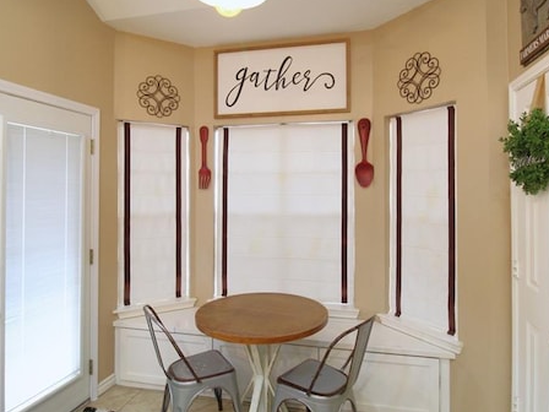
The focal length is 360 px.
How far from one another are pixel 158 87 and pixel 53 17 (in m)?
0.84

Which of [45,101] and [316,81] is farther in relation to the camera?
[316,81]

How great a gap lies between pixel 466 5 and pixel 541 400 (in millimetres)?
2195

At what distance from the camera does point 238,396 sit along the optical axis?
213 cm

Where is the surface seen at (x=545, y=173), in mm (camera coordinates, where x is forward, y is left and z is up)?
(1568, -1195, 145)

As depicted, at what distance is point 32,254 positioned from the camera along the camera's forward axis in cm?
217

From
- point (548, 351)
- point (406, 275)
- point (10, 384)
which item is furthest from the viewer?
point (406, 275)

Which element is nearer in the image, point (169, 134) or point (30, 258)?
point (30, 258)

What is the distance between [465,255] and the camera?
2.21 meters

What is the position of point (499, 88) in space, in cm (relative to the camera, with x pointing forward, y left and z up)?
(204, -130, 68)

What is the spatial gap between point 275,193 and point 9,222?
1.80 m

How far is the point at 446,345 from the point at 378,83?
1878mm

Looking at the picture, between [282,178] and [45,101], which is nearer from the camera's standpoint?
[45,101]

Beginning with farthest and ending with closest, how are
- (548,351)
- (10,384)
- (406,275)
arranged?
(406,275) → (10,384) → (548,351)

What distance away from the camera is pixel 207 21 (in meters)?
2.62

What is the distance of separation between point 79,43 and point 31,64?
18.1 inches

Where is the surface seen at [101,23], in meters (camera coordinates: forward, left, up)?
(2.64, 1.32, 1.38)

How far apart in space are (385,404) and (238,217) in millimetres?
1718

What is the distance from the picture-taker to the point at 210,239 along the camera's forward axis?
3.05 meters

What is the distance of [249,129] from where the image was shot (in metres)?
2.99

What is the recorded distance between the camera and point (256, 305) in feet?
7.73

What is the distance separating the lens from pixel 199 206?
10.0 feet

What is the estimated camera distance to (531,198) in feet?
5.98
